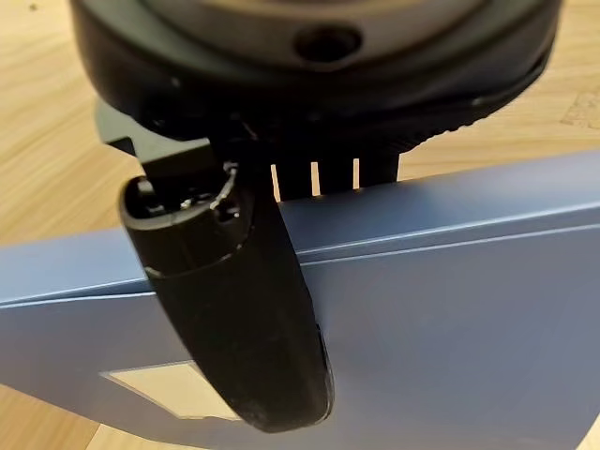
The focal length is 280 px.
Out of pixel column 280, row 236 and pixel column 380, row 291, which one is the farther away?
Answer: Pixel column 380, row 291.
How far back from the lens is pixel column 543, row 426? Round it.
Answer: Approx. 5 inches.
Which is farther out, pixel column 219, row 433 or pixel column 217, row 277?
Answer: Pixel column 219, row 433.
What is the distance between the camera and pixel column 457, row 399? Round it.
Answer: Approx. 5 inches.
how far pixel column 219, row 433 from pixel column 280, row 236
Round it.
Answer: Approx. 5 inches.
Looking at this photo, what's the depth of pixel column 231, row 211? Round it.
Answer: Approx. 2 inches.
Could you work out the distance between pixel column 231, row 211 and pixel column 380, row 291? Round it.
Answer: Approx. 2 inches.
